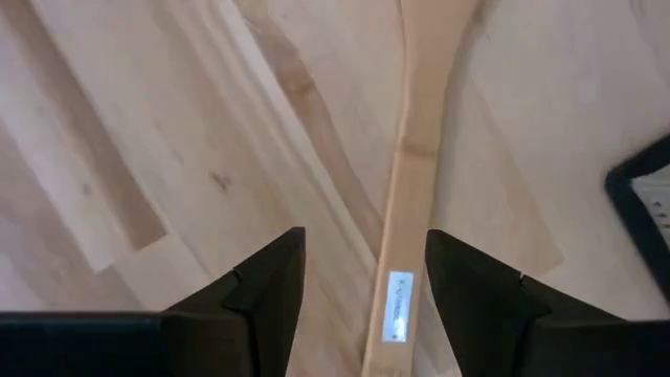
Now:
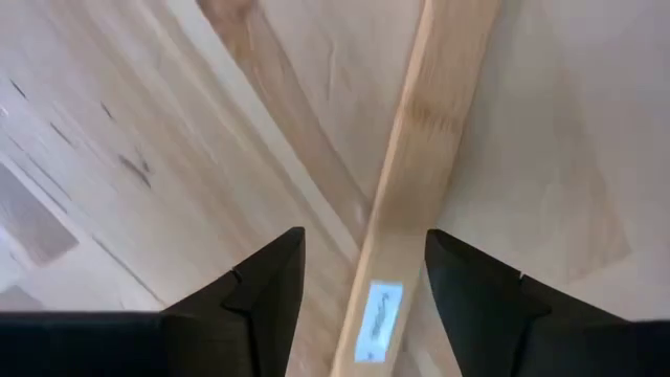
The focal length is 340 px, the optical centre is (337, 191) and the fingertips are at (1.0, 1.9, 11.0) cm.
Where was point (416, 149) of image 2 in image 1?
[408, 174]
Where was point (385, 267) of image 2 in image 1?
[399, 257]
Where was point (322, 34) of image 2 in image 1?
[351, 104]
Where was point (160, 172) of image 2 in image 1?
[236, 184]
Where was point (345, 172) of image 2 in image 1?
[364, 192]
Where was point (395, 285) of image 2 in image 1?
[407, 273]
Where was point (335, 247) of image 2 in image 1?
[354, 246]
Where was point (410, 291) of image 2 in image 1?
[419, 280]
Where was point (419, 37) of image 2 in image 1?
[406, 106]
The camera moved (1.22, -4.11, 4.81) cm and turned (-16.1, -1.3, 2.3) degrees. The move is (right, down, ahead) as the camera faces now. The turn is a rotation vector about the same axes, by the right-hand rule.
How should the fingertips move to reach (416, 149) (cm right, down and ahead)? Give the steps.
In image 1: (408, 174)
Lens distortion: small
Corrected for the turn = (408, 174) rotated by (16.1, 1.3, -2.3) degrees = (418, 71)
Parallax in y = 71 - 149 = -78 px
Pixels from centre = 71 - 191 = -120 px
Depth = (focal length · move down - pixels from centre · move ahead) / parallax = (340 · (-4.11) - (-120) · 4.81) / (-78) = (-1397.4 - (-577.2)) / (-78) = -820.2 / (-78) = 10.5 cm
Right of the camera = (x - centre x) · depth / focal length = (416 - 337) · 10.5 / 340 = 2.4 cm
Down from the camera = (y - centre y) · depth / focal length = (149 - 191) · 10.5 / 340 = -1.3 cm
Offset = (right, down, depth) - fingertips = (2.4, -1.3, 10.5) - (1.0, 1.9, 11.0) = (1.4, -3.2, -0.5) cm
Between the fingers? no
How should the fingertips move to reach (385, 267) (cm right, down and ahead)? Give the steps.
In image 1: (399, 257)
Lens distortion: small
Corrected for the turn = (399, 257) rotated by (16.1, 1.3, -2.3) degrees = (407, 158)
Parallax in y = 158 - 267 = -109 px
Pixels from centre = 158 - 191 = -33 px
Depth = (focal length · move down - pixels from centre · move ahead) / parallax = (340 · (-4.11) - (-33) · 4.81) / (-109) = (-1397.4 - (-158.73)) / (-109) = -1238.67 / (-109) = 11.4 cm
Right of the camera = (x - centre x) · depth / focal length = (385 - 337) · 11.4 / 340 = 1.6 cm
Down from the camera = (y - centre y) · depth / focal length = (267 - 191) · 11.4 / 340 = 2.5 cm
Offset = (right, down, depth) - fingertips = (1.6, 2.5, 11.4) - (1.0, 1.9, 11.0) = (0.6, 0.6, 0.4) cm
Between the fingers? yes
